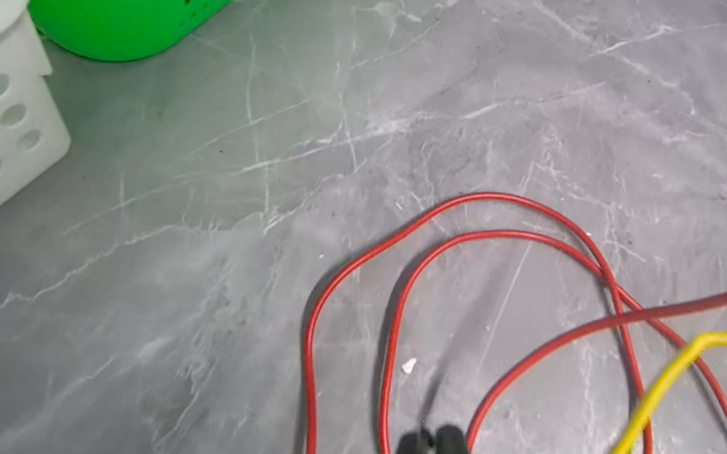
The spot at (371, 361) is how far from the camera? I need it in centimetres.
21.6 centimetres.
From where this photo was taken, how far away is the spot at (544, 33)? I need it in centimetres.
Depth: 29.9 centimetres.
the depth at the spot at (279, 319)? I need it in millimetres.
221 millimetres, roughly.
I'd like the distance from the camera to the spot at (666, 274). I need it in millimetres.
Roughly 240 millimetres from the viewpoint.
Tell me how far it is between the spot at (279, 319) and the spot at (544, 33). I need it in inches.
Somewhere around 8.2 inches.
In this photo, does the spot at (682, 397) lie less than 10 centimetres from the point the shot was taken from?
no
